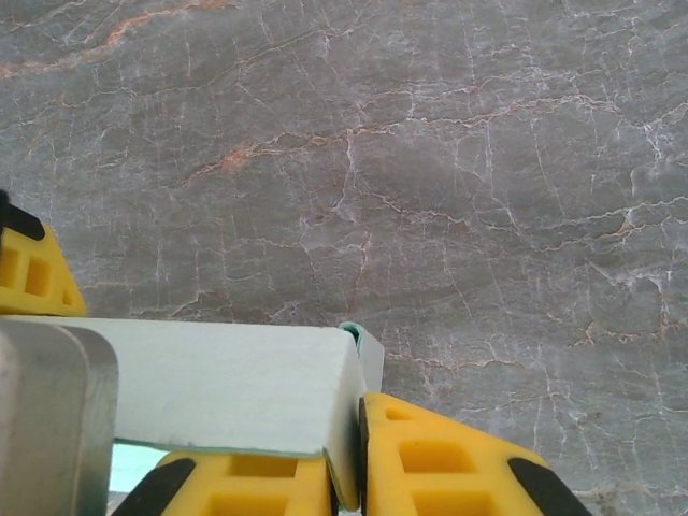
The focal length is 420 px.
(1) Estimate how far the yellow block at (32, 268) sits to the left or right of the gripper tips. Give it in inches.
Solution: left: 3.6
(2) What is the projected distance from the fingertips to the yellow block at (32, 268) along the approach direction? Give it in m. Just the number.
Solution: 0.038
